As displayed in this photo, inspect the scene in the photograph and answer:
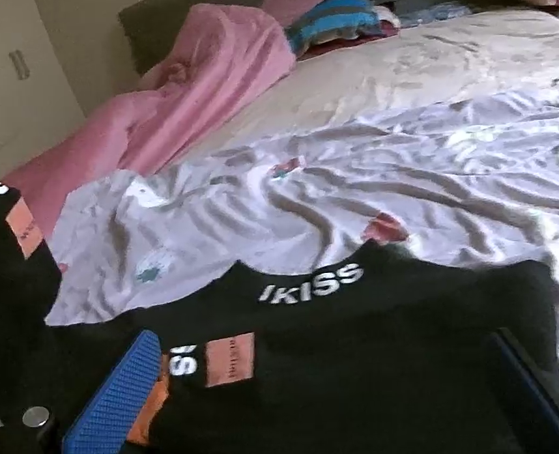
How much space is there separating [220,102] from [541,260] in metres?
1.003

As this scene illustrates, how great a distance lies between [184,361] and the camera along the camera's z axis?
0.317 metres

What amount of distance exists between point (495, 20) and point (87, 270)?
1.492 m

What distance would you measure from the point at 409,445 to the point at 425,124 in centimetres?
48.7

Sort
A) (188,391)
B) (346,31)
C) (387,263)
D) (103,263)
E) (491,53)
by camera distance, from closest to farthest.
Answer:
(188,391), (387,263), (103,263), (491,53), (346,31)

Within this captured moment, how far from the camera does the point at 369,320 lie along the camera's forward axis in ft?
0.953

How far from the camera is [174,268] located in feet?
1.566

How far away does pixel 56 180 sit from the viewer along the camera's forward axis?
75.2cm

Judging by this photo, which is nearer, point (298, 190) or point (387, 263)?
point (387, 263)

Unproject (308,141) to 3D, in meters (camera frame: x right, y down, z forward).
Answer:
(0.049, -0.148, 0.677)

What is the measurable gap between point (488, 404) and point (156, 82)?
153.2 centimetres

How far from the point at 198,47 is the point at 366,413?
1.341 meters

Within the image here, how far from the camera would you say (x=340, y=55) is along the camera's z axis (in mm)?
1388

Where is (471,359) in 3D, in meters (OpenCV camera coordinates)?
(0.121, 0.086, 0.226)

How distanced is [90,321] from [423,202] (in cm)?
42.3

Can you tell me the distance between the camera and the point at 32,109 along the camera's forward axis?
7.325 feet

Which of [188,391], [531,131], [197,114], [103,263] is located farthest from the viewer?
[197,114]

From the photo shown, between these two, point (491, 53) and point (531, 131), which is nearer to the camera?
point (531, 131)

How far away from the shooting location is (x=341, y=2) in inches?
56.88

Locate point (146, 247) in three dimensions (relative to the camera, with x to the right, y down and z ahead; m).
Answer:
(-0.187, 0.029, 0.539)

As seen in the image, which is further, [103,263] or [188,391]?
[103,263]

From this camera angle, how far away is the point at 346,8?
1444 mm

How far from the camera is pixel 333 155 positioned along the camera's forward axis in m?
0.609
